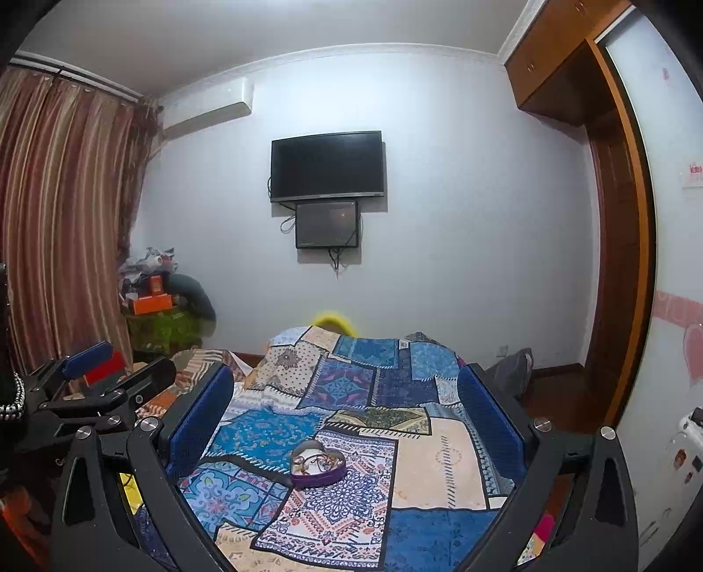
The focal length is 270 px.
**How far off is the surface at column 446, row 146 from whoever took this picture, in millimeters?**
1493

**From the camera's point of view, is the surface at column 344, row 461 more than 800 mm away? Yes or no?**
No

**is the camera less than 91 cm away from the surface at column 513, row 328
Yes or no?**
No

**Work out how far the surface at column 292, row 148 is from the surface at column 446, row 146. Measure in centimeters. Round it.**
100

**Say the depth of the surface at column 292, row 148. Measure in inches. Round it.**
62

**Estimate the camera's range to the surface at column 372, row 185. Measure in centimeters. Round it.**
154

